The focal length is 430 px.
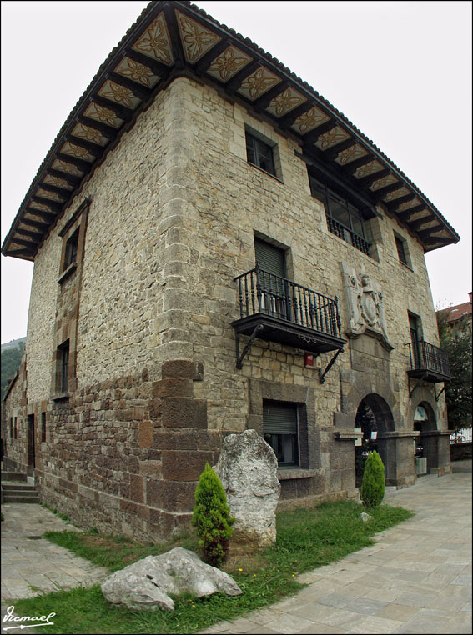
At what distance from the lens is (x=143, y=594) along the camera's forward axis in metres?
3.85

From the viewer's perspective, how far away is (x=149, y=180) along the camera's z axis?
25.0 ft

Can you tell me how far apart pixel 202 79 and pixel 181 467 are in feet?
22.1

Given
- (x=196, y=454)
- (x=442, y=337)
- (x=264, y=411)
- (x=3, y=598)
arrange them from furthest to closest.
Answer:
(x=442, y=337) > (x=264, y=411) > (x=196, y=454) > (x=3, y=598)

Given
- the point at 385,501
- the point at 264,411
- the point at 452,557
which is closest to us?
the point at 452,557

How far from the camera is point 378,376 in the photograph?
1035 cm

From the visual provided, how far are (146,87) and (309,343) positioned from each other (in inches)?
223

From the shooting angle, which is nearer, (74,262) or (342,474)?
(342,474)

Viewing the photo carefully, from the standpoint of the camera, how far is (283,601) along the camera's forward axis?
4.12 meters

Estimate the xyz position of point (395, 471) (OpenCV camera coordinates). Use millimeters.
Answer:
(3904, 3791, 10609)

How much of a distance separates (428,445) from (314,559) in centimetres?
961

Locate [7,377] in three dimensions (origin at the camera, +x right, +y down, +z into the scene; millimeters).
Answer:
(-10601, 2756, 19906)

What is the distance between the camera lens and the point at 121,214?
8414 millimetres

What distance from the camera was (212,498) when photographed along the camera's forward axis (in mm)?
4789

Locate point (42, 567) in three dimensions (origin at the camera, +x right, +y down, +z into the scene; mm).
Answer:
(-2551, 3289, 5652)

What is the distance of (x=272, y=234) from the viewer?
27.3 ft

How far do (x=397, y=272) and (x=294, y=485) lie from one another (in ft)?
25.4

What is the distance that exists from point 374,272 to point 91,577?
9415mm

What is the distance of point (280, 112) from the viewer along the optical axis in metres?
9.16

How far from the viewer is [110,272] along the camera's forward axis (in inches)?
333

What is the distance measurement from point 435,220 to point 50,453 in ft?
43.6

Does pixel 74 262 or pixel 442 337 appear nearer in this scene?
pixel 74 262

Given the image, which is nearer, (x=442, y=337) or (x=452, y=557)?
(x=452, y=557)
